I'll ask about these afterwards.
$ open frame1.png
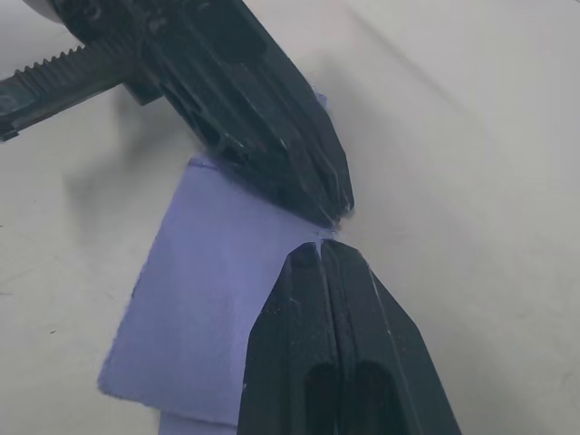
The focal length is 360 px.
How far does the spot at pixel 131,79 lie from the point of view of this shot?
10.6 centimeters

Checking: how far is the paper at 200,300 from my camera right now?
9.4 centimeters

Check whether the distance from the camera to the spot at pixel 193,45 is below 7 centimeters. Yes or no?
no

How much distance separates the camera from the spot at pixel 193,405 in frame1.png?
8.4 centimeters

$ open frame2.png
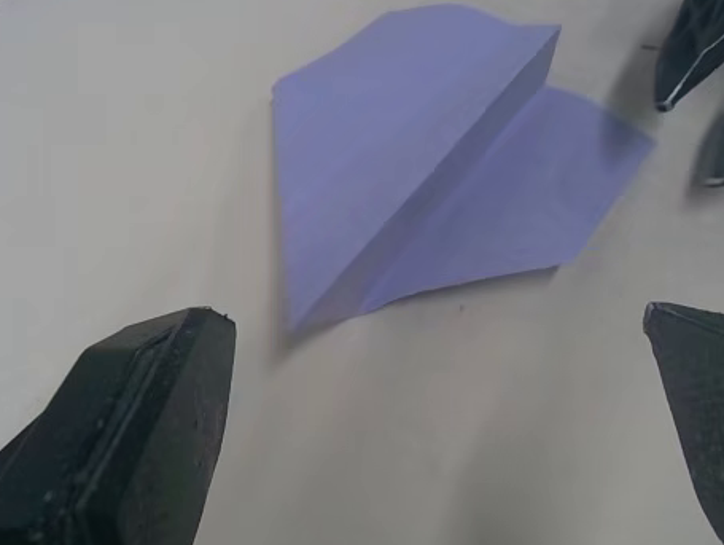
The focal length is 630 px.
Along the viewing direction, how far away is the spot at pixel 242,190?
18.8 centimeters

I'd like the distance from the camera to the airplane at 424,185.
18.7 centimeters

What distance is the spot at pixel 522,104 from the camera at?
21.7 centimeters

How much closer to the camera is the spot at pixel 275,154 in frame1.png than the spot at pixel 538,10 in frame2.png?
14.3 centimeters

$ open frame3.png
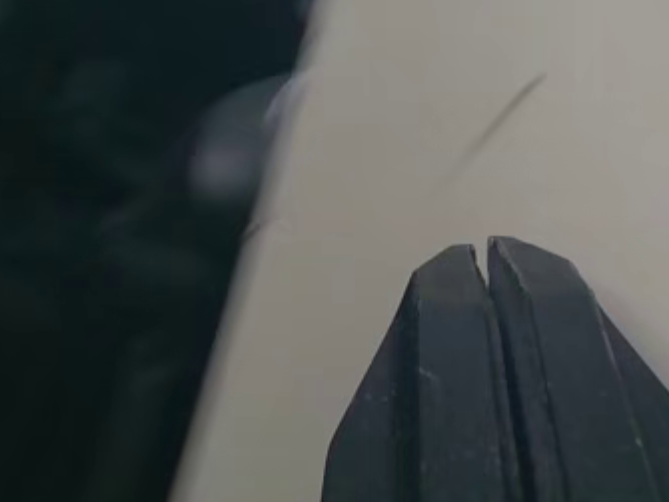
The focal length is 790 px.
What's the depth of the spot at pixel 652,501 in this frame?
6.0 centimeters

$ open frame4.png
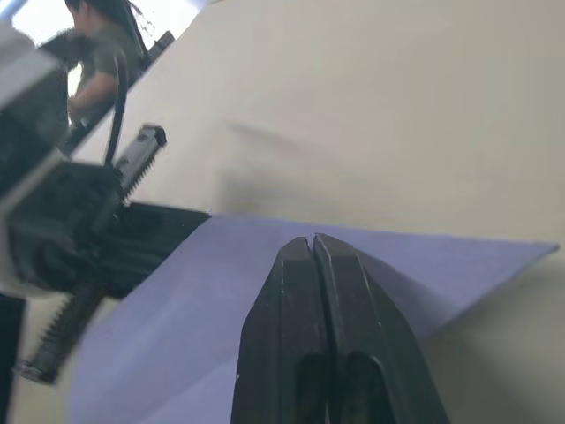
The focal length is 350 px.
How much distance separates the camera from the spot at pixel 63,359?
12.5 centimeters

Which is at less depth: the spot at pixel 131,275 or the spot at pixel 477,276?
the spot at pixel 477,276

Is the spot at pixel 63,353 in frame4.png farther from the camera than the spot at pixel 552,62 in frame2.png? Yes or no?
no

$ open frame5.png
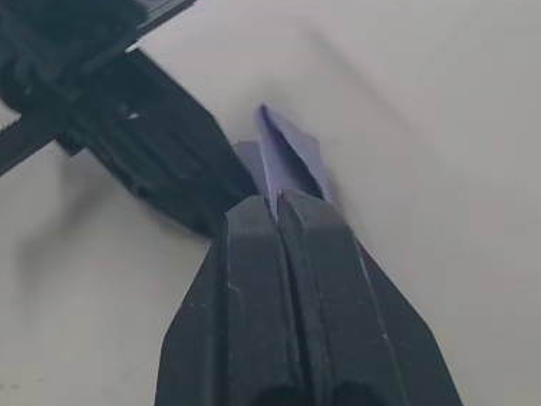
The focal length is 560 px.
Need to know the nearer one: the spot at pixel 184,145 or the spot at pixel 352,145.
the spot at pixel 184,145

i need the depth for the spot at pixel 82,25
16.5 centimeters

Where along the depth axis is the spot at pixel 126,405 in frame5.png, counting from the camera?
15.8 centimeters

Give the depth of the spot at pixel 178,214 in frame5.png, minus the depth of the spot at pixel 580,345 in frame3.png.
10.8 centimeters

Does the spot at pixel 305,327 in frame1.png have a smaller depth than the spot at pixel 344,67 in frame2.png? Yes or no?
yes

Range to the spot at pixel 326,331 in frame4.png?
6.3 centimeters

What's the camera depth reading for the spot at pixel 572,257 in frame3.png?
10.1 centimeters

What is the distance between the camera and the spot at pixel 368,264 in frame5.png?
7.4 centimeters

